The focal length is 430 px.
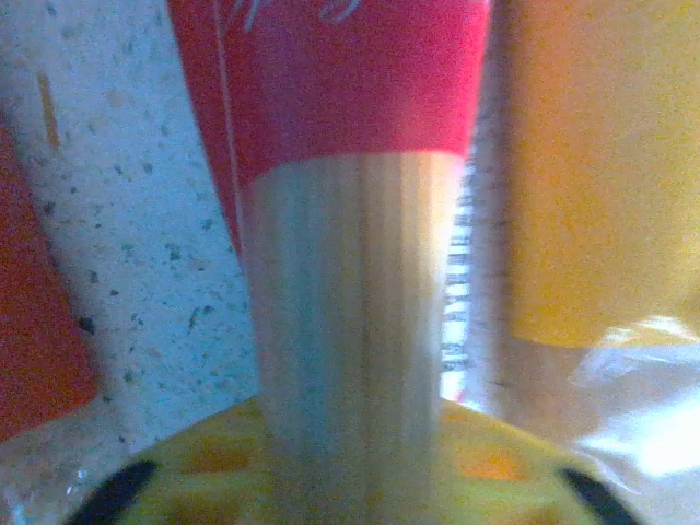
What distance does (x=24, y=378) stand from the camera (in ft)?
0.282

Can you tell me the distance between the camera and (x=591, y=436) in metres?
0.101

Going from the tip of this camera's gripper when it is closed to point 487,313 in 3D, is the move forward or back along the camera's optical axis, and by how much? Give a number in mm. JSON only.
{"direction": "forward", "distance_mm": 23}

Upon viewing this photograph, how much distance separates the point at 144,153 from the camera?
0.328 ft

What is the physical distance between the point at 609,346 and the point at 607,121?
4.9 centimetres

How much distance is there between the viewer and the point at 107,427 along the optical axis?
0.103 meters

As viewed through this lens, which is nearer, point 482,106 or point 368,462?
point 368,462

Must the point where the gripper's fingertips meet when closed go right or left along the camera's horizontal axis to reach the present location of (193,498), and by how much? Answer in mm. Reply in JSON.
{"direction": "left", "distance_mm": 21}

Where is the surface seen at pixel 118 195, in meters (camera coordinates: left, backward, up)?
(0.055, -0.100, 0.016)

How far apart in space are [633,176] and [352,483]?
0.083 metres

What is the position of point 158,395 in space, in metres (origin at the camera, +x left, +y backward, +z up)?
(0.048, -0.106, -0.033)

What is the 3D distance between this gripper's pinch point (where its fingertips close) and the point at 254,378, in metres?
0.031

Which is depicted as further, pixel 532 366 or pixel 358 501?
pixel 532 366

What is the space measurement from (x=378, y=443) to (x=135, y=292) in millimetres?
74

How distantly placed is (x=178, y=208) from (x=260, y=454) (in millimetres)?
63

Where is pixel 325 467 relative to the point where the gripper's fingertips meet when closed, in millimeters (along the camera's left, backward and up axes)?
(5, 33, 5)

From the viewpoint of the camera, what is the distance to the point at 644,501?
0.332 feet

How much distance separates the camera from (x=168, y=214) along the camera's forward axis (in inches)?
4.02

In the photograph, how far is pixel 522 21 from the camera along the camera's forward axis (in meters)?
0.098

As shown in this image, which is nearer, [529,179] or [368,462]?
[368,462]

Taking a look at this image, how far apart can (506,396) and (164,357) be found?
0.091m

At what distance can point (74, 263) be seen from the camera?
0.328ft

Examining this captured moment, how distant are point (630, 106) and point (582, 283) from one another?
3.8cm

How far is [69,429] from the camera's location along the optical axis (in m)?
0.100

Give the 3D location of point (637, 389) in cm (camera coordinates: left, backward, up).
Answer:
(-6.7, -9.8, -3.0)
